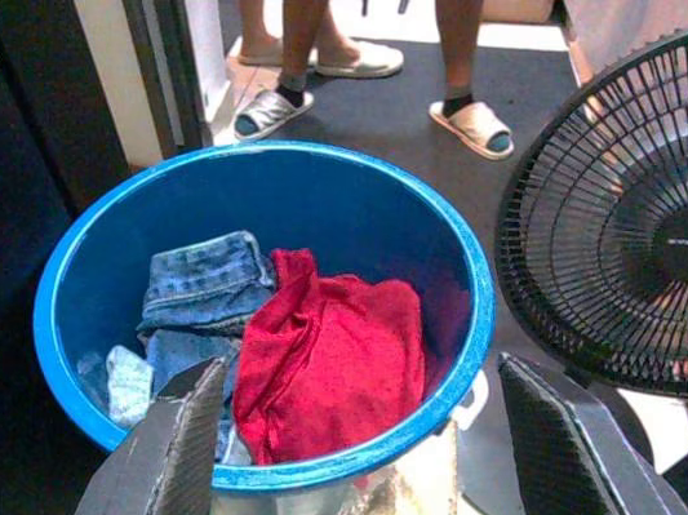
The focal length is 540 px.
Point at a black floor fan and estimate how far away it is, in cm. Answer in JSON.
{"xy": [599, 242], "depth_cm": 48.5}
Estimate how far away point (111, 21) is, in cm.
101.1
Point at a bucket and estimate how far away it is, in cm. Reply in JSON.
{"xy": [371, 222], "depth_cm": 48.3}
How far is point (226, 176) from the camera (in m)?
0.479
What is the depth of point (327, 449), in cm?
44.2
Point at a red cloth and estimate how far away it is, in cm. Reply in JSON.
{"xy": [333, 362], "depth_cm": 47.0}
